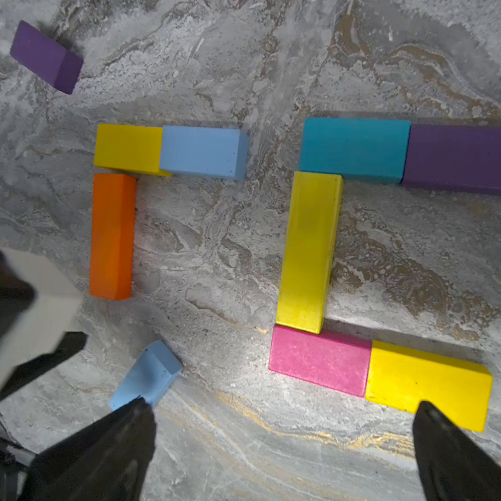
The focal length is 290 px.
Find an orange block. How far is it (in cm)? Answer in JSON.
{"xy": [113, 195], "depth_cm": 22.1}
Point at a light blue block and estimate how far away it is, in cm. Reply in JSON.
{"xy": [150, 376], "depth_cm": 21.3}
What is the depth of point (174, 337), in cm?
22.4
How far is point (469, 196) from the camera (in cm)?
16.7
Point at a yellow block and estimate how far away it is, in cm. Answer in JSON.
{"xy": [315, 189], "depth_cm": 17.5}
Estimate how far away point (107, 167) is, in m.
0.22
